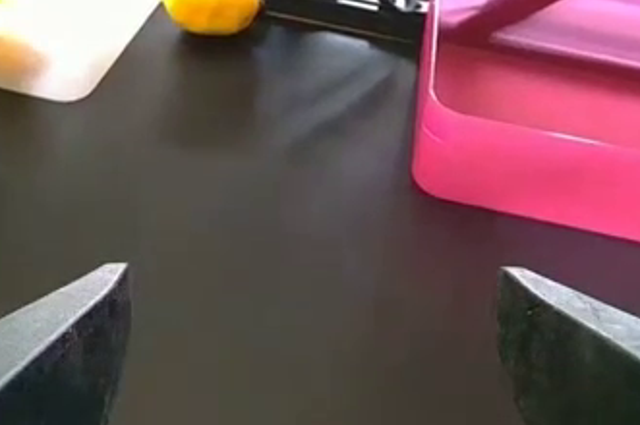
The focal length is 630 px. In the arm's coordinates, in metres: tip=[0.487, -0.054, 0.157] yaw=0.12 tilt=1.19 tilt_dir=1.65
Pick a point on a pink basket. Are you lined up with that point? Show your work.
Pink basket: pixel (637, 128)
Where the gripper would land if lowered vertically: below the image
Offset right in the image ≈ 0.268 m
Offset up in the image ≈ 0.283 m
Image right, in the arm's axes = (cos(yaw), sin(yaw)) = (cos(0.12), sin(0.12)) = (0.993, 0.120)
Image up, in the arm's axes = (-sin(yaw), cos(yaw)) = (-0.120, 0.993)
Move = offset right × image right + offset up × image up = 0.268 × (0.993, 0.120) + 0.283 × (-0.120, 0.993) = (0.232, 0.313) m
Goal = tip + move = (0.487, -0.054) + (0.232, 0.313) = (0.719, 0.259) m
Length of the move = √(0.232² + 0.313²) = 0.390 m
Lined up (within 0.02 m)? 0.390 ≥ 0.02, so no
